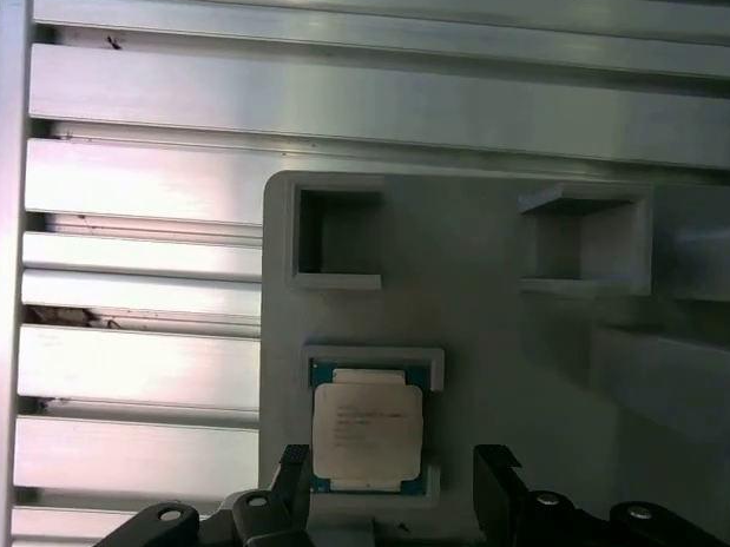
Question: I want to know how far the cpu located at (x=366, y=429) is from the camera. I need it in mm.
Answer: Close to 181 mm.

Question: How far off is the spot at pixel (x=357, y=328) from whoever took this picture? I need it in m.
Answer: 0.195 m, roughly.

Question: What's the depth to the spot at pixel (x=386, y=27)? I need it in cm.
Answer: Its depth is about 20.1 cm.

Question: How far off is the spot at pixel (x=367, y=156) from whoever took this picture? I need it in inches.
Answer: Maybe 8.0 in.

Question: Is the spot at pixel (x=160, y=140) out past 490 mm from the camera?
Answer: no

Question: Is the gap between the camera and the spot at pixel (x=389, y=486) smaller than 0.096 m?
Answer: no

